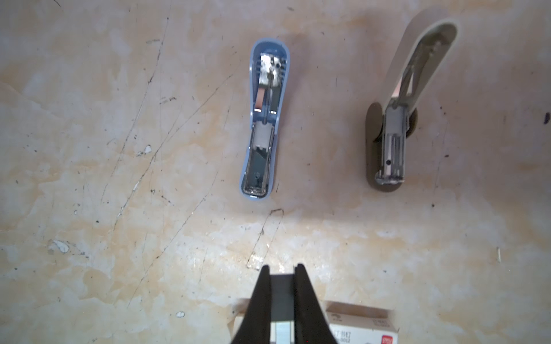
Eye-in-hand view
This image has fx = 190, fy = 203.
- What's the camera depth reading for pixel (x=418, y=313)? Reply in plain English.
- Approximately 166 mm.
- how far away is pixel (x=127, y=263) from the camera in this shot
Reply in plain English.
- Its depth is about 177 mm.
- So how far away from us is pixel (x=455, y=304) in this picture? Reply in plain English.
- Roughly 164 mm.
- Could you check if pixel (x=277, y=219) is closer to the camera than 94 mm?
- nope
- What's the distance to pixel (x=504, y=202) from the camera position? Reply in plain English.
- It's 161 mm away.
